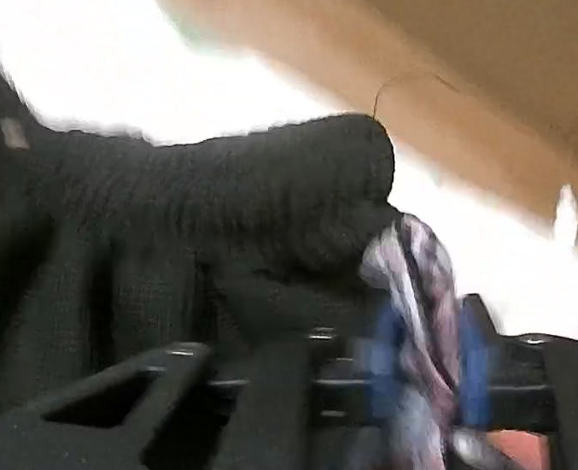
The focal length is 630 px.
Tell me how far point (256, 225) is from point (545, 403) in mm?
88

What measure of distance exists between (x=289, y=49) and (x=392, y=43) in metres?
0.049

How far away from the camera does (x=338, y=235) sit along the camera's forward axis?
151 mm

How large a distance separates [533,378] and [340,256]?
7.4cm

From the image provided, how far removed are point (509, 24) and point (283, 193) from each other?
5.85 inches

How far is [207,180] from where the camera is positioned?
0.153 meters

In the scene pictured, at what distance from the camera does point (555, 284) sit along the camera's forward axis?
0.209 m

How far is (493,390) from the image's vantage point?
84 mm

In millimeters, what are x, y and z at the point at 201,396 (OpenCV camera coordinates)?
(-13, 22, 85)

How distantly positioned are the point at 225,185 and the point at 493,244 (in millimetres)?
109

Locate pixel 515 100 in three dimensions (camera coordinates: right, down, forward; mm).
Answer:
(98, -58, 259)

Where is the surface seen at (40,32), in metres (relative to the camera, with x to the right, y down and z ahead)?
(-0.102, -0.075, 0.230)

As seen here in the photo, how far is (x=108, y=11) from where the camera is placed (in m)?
0.240

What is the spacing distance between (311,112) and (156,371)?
0.165 meters

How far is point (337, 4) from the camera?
0.925 feet

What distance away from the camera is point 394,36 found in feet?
0.909

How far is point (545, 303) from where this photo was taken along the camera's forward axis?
20.5cm

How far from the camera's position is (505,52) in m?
0.248
